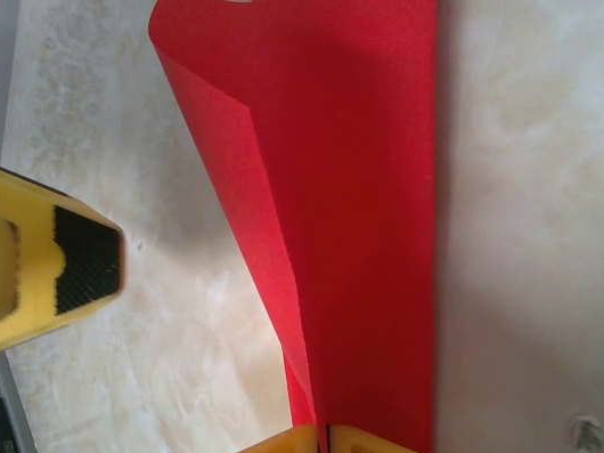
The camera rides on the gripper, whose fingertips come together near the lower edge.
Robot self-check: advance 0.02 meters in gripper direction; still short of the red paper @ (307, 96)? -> Yes
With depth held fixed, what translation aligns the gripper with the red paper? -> Left 0.004 meters, up 0.066 meters
